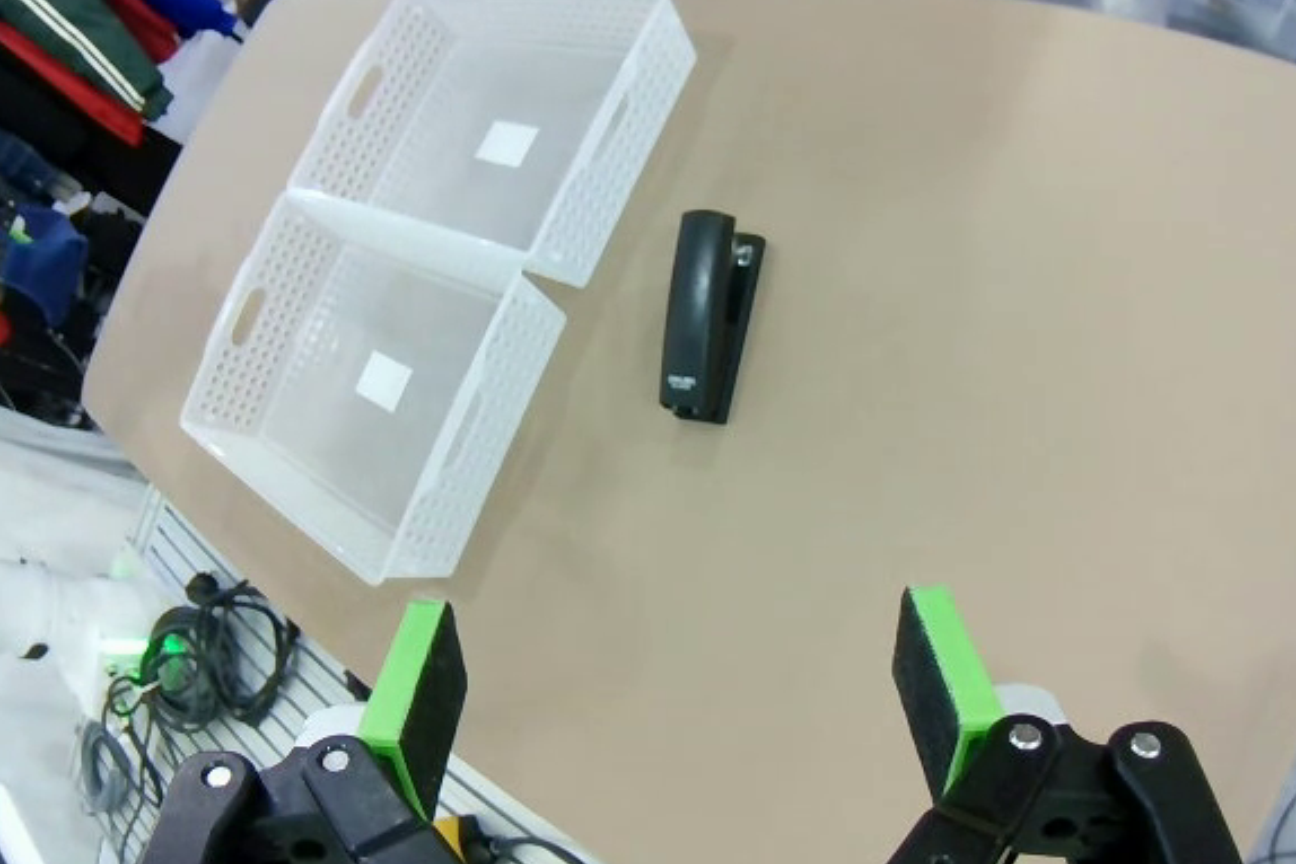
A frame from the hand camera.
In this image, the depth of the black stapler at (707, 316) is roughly 44.7 centimeters.
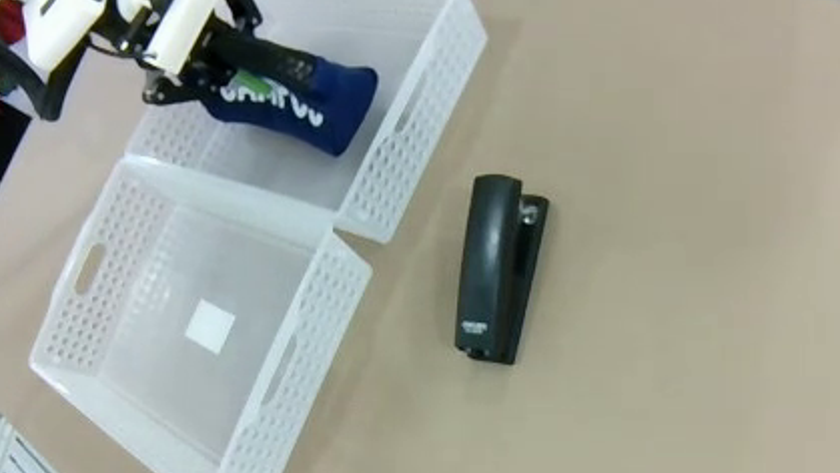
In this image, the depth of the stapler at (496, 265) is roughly 44.7 centimeters.
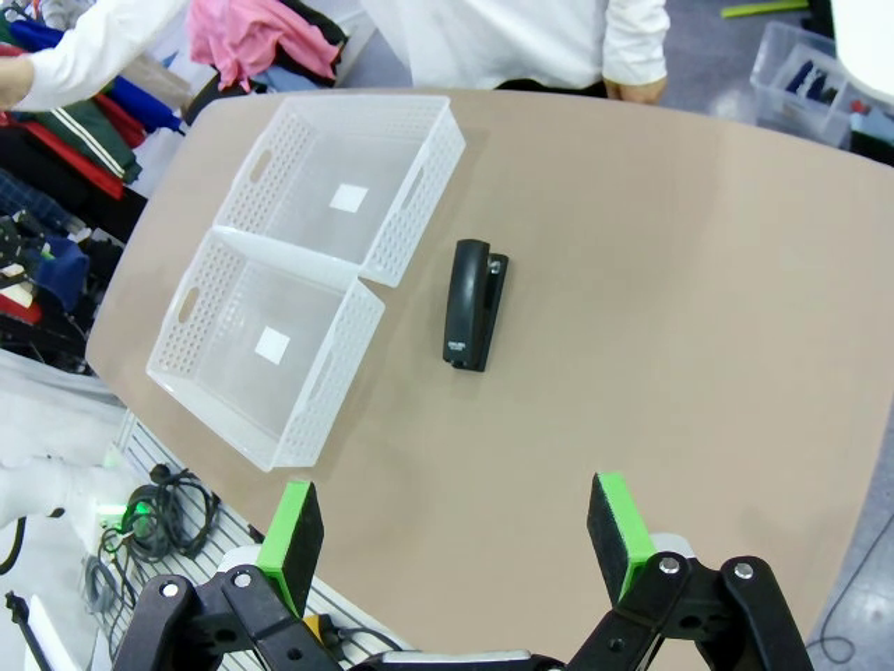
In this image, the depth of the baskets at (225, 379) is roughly 62.7 centimeters.
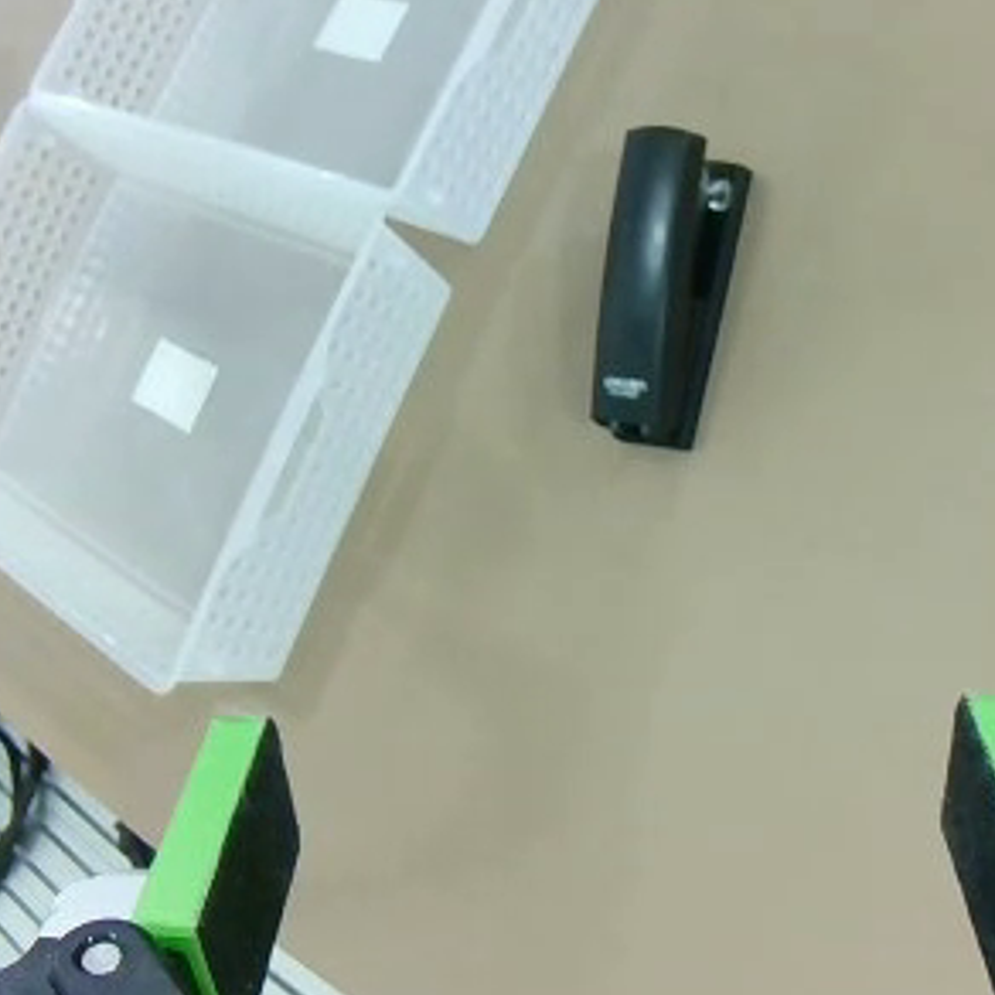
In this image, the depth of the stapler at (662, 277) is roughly 44.7 centimeters.
